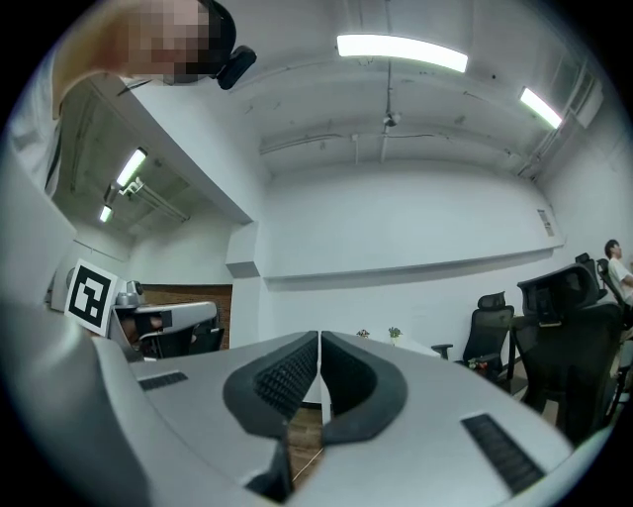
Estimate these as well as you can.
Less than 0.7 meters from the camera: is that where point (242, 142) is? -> no
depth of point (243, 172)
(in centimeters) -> roughly 155.9 centimeters
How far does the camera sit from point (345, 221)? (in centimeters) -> roughly 168.4 centimeters
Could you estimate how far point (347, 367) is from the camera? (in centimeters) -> roughly 7.0 centimeters
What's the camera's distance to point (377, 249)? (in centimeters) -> roughly 150.5 centimeters
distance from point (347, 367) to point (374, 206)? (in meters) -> roughly 1.859 meters
